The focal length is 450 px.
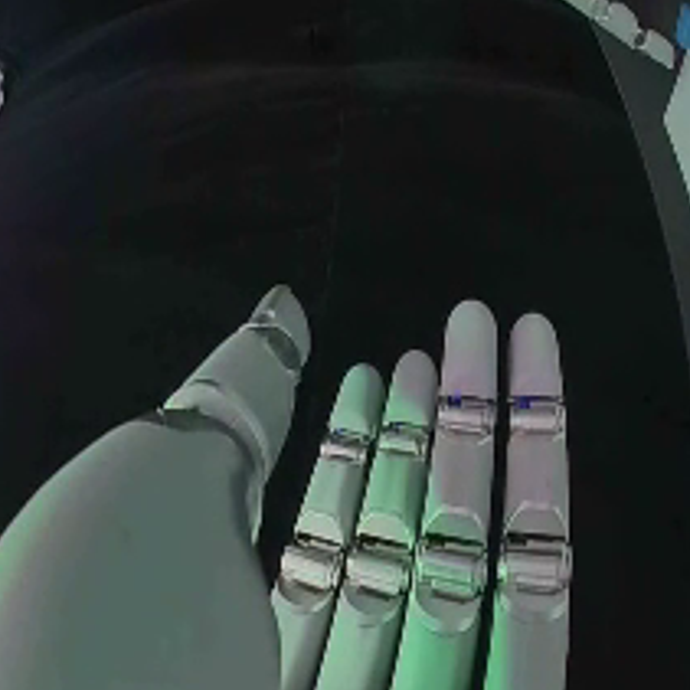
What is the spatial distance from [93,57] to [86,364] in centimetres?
78.2

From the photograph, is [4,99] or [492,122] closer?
[492,122]

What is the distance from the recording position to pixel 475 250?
0.56 meters

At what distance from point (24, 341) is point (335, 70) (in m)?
0.67

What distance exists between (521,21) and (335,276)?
0.56 m

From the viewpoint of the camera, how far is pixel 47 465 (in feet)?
1.88

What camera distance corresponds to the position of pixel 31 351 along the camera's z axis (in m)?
0.66

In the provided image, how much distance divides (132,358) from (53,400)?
161 mm

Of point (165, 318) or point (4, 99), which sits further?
point (4, 99)

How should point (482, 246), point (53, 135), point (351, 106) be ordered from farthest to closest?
point (53, 135) → point (351, 106) → point (482, 246)

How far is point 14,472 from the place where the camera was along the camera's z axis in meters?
0.57

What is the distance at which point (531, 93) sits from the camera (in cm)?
64.6

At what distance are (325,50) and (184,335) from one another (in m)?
0.48

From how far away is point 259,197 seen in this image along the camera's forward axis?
65.3 centimetres

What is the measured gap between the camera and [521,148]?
0.61 metres

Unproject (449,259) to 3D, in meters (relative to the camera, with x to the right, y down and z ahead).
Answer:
(0.129, -0.084, 0.557)

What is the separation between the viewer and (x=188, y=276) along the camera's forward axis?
0.63 meters

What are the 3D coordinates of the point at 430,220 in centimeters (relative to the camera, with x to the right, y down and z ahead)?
(11.1, -12.8, 58.3)

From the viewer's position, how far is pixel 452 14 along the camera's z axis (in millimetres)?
750

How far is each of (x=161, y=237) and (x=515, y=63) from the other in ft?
2.00

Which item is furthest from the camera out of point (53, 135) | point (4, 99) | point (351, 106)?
point (4, 99)

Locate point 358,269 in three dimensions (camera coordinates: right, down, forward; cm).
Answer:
(1.7, -7.5, 57.4)
